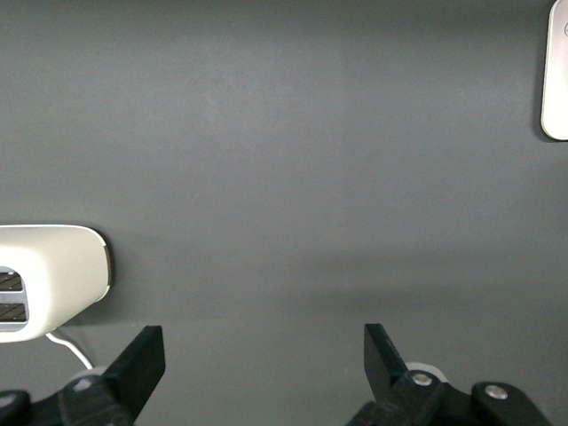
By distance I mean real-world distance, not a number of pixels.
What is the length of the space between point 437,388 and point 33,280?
1.610 ft

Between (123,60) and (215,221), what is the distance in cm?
29.6

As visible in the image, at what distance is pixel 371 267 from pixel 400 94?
0.29m

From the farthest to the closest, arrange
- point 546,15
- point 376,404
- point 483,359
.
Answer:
point 483,359 > point 546,15 > point 376,404

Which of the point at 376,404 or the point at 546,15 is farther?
the point at 546,15

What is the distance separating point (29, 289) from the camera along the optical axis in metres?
0.43

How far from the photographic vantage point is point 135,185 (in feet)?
1.89

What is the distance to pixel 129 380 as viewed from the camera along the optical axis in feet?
0.39

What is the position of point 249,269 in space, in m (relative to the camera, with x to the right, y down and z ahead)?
(-0.064, 0.090, 0.593)

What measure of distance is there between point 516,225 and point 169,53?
2.093 ft

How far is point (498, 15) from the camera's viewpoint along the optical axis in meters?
0.53

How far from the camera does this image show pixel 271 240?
0.58m

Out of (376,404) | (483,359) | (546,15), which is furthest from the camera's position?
(483,359)

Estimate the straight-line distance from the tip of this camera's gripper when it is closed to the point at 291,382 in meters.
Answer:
0.52

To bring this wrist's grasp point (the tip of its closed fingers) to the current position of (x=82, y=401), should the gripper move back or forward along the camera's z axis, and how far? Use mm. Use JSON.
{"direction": "back", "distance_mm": 65}

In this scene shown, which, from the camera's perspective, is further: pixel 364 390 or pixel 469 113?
pixel 364 390

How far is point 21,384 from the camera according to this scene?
627 mm

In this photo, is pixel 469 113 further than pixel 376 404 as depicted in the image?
Yes

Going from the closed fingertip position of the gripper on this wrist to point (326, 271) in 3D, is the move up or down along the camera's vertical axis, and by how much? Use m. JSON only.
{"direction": "down", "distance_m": 0.031}

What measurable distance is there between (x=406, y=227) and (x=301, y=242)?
18.0 cm

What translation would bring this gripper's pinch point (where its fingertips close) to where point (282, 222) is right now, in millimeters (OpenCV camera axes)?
(3, -53, 416)

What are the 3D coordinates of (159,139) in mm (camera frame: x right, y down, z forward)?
(-210, -127, 564)

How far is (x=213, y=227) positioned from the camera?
58.3cm

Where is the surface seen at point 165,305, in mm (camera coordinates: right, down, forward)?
(-213, 157, 604)

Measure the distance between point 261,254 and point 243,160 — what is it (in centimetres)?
16.1

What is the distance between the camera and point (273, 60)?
54.5 cm

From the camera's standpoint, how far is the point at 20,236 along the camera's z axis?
0.49 metres
